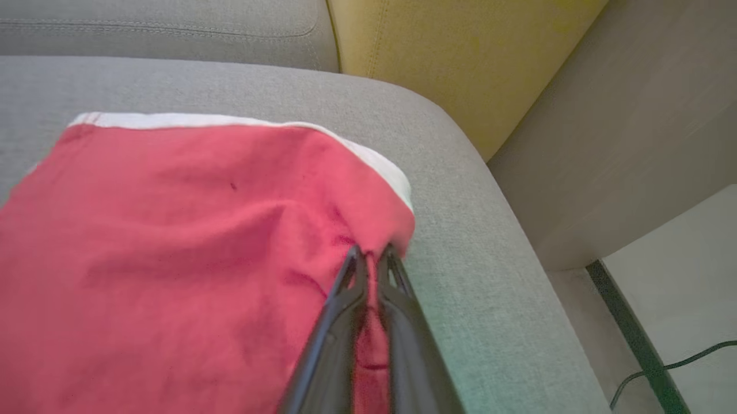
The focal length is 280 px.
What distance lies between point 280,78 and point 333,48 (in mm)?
202

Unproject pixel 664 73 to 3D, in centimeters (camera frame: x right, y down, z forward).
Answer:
(32.6, -17.3, 29.3)

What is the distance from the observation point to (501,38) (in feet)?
1.095

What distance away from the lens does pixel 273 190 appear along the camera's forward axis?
147 mm

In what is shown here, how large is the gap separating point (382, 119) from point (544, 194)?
1.146 ft

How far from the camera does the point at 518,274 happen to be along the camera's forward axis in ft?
0.613

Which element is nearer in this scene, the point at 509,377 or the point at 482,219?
the point at 509,377

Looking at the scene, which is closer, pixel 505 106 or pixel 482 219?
pixel 482 219

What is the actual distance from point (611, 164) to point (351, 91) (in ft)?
1.137

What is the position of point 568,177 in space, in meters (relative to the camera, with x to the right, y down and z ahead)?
(0.298, -0.078, 0.418)

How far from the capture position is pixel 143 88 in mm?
207

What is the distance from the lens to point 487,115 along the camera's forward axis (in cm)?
42.9

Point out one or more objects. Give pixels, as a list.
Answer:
- folded red garment (172, 230)

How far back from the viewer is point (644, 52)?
310 millimetres

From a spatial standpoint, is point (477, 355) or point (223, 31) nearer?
point (477, 355)

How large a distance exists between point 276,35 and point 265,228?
0.346m

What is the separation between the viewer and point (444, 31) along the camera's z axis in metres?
0.321

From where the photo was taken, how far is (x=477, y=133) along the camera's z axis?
45.2 centimetres
